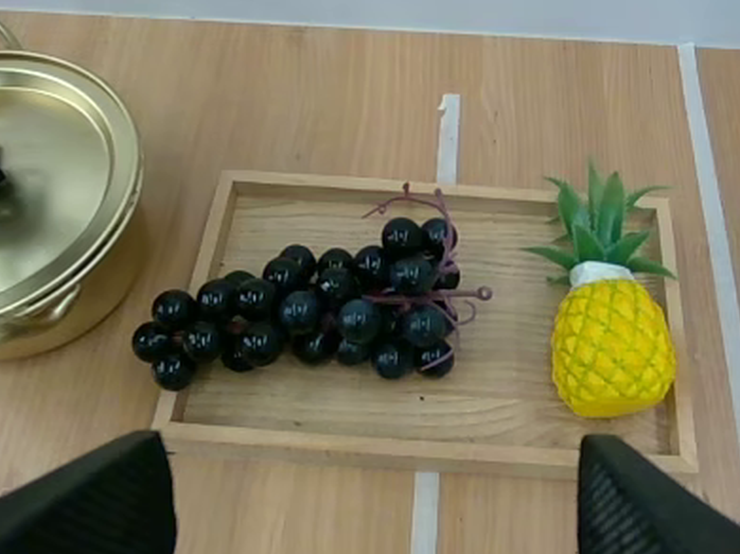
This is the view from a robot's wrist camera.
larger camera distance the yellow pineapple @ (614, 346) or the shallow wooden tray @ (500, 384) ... the shallow wooden tray
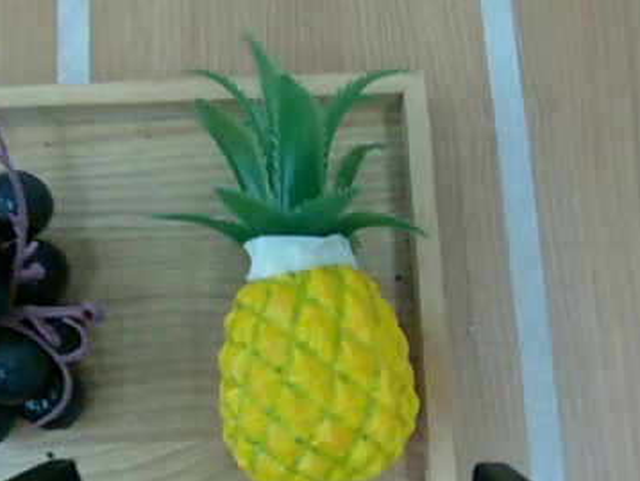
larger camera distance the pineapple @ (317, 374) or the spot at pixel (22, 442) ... the spot at pixel (22, 442)
